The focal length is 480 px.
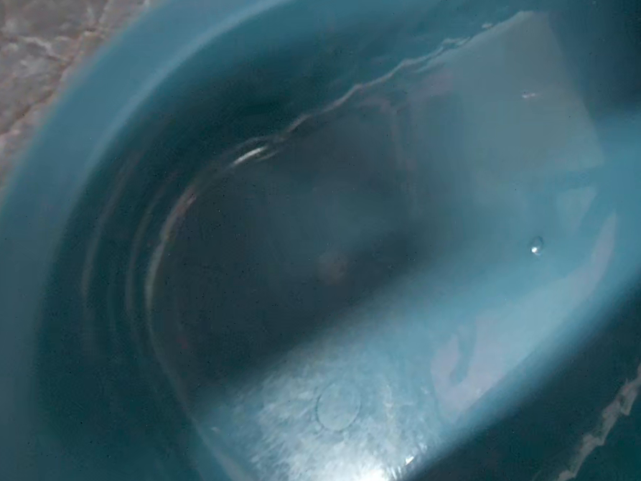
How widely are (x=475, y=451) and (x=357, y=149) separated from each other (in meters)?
0.096

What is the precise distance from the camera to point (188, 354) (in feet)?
0.395

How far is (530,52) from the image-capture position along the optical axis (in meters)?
0.144

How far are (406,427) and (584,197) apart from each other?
0.096m

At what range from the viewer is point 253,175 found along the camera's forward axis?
12.2cm

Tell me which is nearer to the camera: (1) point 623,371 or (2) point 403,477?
(2) point 403,477

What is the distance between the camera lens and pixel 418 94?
13.4cm

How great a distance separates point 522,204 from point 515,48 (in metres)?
0.047

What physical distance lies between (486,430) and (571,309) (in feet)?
0.163

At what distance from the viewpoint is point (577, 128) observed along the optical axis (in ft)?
0.501

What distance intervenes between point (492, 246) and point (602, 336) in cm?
6.1

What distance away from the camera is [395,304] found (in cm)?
13.7

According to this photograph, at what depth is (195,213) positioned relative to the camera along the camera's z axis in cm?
11.9

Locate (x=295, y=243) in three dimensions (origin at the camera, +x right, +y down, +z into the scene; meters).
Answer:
(-0.005, 0.001, 0.127)

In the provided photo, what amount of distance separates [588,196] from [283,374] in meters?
0.118

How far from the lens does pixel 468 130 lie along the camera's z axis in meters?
0.140

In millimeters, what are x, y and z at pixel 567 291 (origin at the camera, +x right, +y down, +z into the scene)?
(87, 17, 157)

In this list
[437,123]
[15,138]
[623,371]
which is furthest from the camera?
[623,371]

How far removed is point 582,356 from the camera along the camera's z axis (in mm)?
161

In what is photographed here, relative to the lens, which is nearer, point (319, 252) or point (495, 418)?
point (319, 252)

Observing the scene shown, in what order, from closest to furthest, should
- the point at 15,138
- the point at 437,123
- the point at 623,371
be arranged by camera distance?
the point at 15,138, the point at 437,123, the point at 623,371

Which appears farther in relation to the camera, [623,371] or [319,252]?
[623,371]

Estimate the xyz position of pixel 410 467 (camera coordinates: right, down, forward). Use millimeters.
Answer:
(27, 62, 141)
